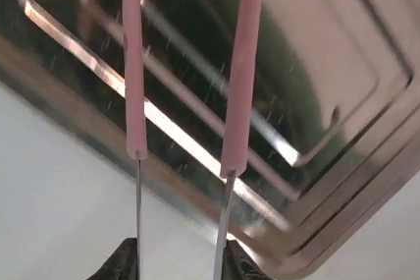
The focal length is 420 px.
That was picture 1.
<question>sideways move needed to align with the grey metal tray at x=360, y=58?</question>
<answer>right 126 mm</answer>
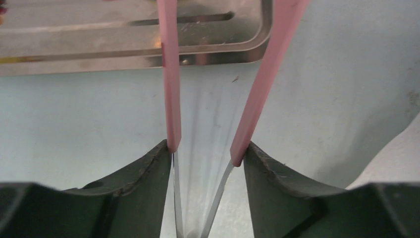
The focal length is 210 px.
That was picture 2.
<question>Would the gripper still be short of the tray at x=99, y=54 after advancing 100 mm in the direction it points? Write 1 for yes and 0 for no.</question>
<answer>0</answer>
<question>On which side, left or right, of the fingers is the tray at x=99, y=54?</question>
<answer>left</answer>
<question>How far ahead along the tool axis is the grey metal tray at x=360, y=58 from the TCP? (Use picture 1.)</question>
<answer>approximately 188 mm</answer>
